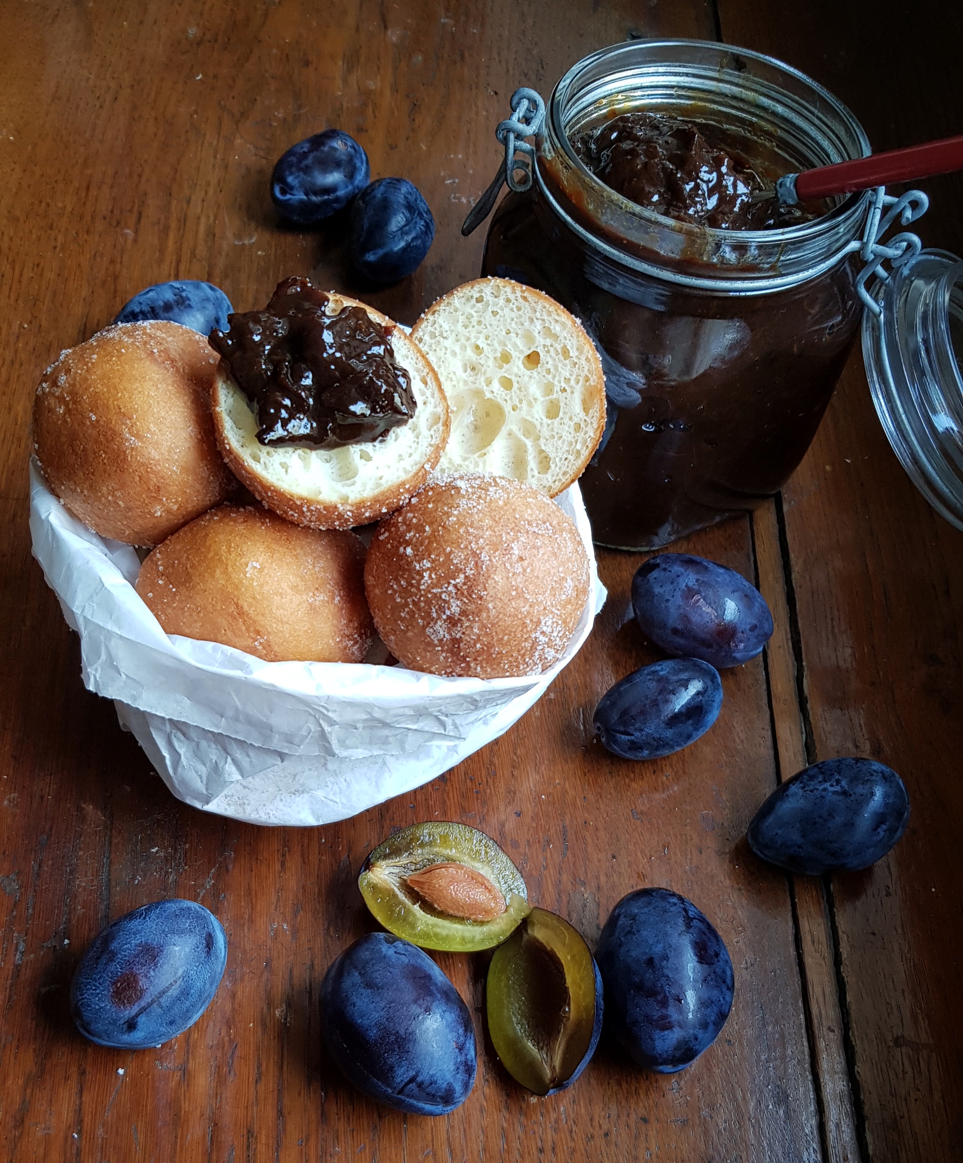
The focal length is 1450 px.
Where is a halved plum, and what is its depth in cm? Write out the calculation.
Pixel: (543, 1004)
Edges: (543, 908), (546, 1092)
Span in the image = √((546 - 543)² + (1092 - 908)²) = 184 px
Actual span ≈ 4.7 cm
Distance = focal length · actual span / span in the image = 1450 · 4.7 / 184 = 37.0 cm
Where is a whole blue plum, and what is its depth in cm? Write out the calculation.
Pixel: (398, 1026)
Edges: (349, 949), (451, 1110)
Span in the image = √((451 - 349)² + (1110 - 949)²) = 191 px
Actual span ≈ 4.6 cm
Distance = focal length · actual span / span in the image = 1450 · 4.6 / 191 = 34.9 cm
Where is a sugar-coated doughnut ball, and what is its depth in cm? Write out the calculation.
Pixel: (260, 586)
Edges: (145, 563), (370, 614)
Span in the image = √((370 - 145)² + (614 - 563)²) = 231 px
Actual span ≈ 5.6 cm
Distance = focal length · actual span / span in the image = 1450 · 5.6 / 231 = 35.2 cm
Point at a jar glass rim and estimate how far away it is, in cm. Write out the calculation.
Pixel: (690, 229)
Edges: (557, 85), (867, 201)
Span in the image = √((867 - 557)² + (201 - 85)²) = 331 px
Actual span ≈ 9.0 cm
Distance = focal length · actual span / span in the image = 1450 · 9.0 / 331 = 39.4 cm
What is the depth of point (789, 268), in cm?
39.0
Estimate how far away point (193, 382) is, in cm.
36.2
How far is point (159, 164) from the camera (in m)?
0.514
